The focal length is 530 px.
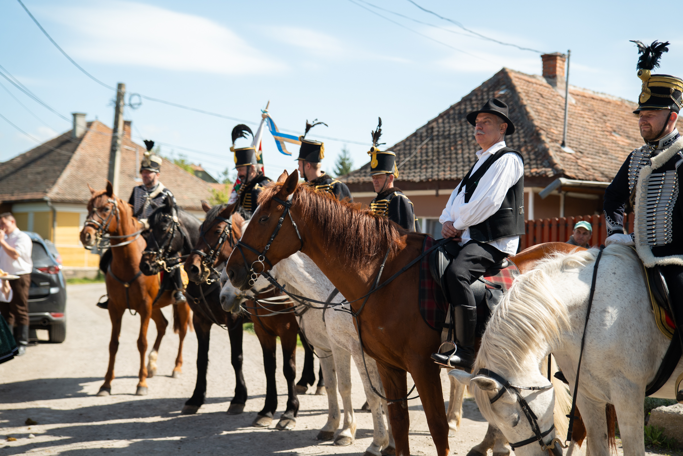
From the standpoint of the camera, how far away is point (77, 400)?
709 centimetres

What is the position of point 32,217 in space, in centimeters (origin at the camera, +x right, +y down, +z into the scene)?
(-1738, -58, 2986)

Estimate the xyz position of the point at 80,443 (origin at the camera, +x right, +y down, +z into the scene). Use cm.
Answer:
(-266, 219, 541)

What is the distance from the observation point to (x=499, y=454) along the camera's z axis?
465 cm

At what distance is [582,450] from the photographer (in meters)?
5.20

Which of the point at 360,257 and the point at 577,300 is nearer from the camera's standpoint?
the point at 577,300

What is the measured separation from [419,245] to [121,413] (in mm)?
4695

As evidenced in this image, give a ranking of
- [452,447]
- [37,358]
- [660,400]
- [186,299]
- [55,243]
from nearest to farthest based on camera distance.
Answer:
[452,447], [660,400], [186,299], [37,358], [55,243]

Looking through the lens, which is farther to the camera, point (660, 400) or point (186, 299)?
point (186, 299)

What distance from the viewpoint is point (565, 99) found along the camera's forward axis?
16.9m

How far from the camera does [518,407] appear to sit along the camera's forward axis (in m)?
2.65

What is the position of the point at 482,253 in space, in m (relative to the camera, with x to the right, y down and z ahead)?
(0.94, 0.17, 3.54)

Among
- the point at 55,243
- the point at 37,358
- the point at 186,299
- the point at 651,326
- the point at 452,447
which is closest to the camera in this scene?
the point at 651,326

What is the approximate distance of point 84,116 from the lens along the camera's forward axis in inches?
1447

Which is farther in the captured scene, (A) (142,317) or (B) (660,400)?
(A) (142,317)

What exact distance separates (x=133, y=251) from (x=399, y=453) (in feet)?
18.0

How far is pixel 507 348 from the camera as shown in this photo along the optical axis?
9.06 ft

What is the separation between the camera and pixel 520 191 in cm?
369

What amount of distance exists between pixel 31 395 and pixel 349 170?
4433cm

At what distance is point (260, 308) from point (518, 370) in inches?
139

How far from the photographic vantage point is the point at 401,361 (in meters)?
3.69

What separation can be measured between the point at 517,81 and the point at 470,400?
12.8 metres

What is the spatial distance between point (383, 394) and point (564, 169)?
9.88 meters
